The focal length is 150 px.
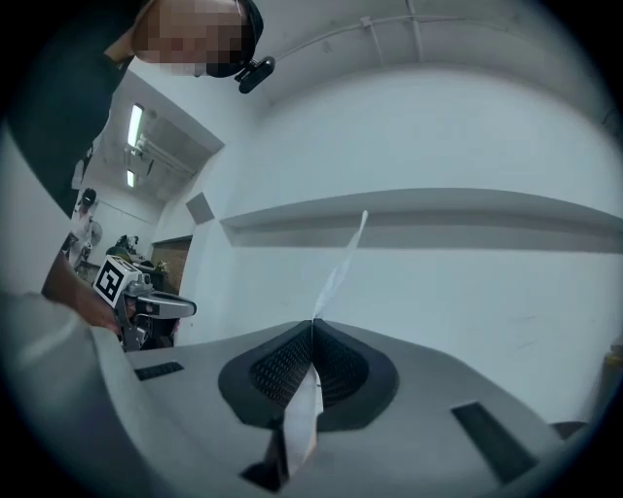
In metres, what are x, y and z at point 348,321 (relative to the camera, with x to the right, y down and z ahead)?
(0.136, 0.291, 0.526)

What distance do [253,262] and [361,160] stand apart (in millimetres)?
788

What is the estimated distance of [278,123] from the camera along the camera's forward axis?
1049 mm

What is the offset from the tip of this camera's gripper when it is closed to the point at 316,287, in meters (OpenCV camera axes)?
(0.024, 0.127, 0.524)

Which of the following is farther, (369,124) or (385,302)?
(369,124)

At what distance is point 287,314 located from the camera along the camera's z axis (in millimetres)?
654

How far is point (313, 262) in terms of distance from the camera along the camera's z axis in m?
0.68

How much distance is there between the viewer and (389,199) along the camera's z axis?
49.2 centimetres

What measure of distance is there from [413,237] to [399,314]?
293mm

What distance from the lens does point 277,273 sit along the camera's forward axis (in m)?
0.75

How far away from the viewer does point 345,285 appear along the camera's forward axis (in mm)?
578

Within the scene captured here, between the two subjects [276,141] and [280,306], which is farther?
[276,141]

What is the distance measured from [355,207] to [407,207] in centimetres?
20.7

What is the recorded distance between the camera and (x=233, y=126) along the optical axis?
102.0 cm

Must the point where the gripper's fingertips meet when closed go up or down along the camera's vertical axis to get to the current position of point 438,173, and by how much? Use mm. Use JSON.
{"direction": "up", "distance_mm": 296}

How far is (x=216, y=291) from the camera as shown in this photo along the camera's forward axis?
0.90 meters

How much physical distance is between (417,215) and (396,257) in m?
0.20

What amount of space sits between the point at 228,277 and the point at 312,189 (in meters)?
0.84

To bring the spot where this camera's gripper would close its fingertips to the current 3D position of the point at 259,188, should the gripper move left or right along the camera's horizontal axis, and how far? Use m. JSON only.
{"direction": "left", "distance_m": 0.305}

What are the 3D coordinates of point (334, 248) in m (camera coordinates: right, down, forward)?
(0.096, 0.010, 0.650)

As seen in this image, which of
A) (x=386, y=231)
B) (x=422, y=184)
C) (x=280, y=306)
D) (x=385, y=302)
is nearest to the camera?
(x=422, y=184)

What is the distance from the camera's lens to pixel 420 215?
1.690 feet

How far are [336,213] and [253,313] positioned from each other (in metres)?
0.69

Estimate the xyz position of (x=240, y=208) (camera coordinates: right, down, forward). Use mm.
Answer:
(-438, -230, 832)

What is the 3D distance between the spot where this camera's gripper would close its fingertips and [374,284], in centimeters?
49.3

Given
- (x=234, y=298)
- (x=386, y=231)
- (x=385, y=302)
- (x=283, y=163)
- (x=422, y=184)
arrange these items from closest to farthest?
(x=422, y=184) < (x=385, y=302) < (x=386, y=231) < (x=283, y=163) < (x=234, y=298)

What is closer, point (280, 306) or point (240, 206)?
point (280, 306)
